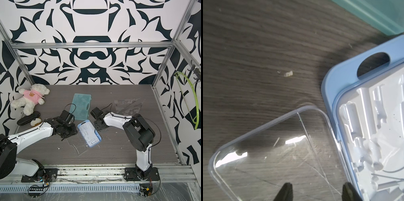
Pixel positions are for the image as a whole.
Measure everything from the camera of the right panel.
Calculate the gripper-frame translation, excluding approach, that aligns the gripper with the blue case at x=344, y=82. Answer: Right 2.6 cm, up 6.0 cm
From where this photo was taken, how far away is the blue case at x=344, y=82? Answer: 11.5 cm
